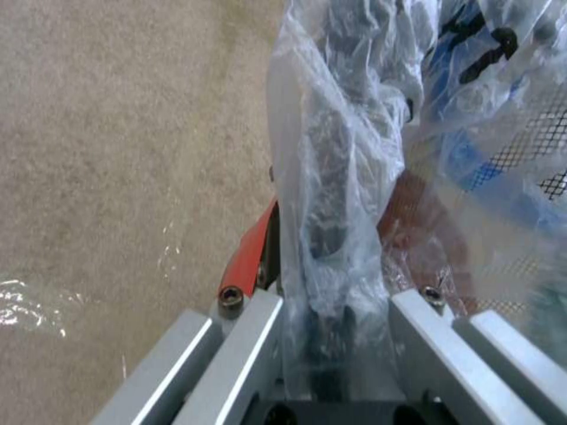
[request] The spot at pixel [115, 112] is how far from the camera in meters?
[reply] Measured from the camera, the spot at pixel [115, 112] is 0.480 m away.
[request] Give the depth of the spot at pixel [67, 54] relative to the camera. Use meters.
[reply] From where the picture was taken, the spot at pixel [67, 54] is about 0.468 m away.
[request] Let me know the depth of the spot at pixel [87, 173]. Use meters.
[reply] The spot at pixel [87, 173] lies at roughly 0.424 m from the camera.
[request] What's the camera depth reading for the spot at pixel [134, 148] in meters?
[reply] The z-distance from the camera to the spot at pixel [134, 148] is 0.476 m.
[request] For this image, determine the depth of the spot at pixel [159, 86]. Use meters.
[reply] The estimated depth of the spot at pixel [159, 86] from the camera is 0.545 m.
